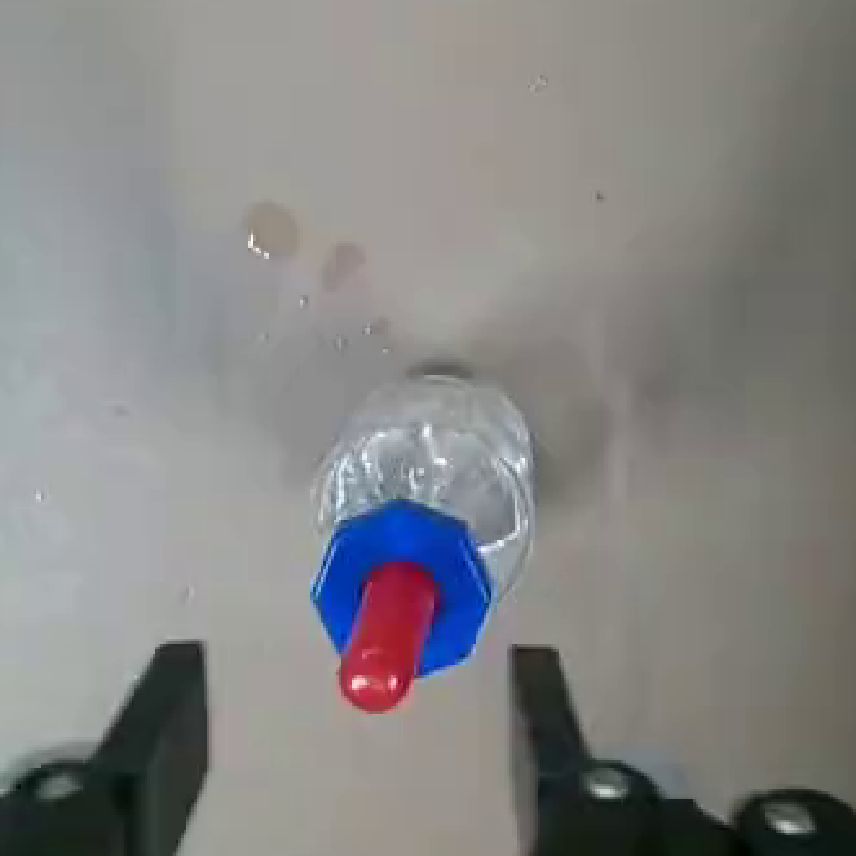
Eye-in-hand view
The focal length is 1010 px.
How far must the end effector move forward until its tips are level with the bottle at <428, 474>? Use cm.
8.3
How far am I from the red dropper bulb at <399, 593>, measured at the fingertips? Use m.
0.039
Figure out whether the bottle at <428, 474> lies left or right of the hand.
right
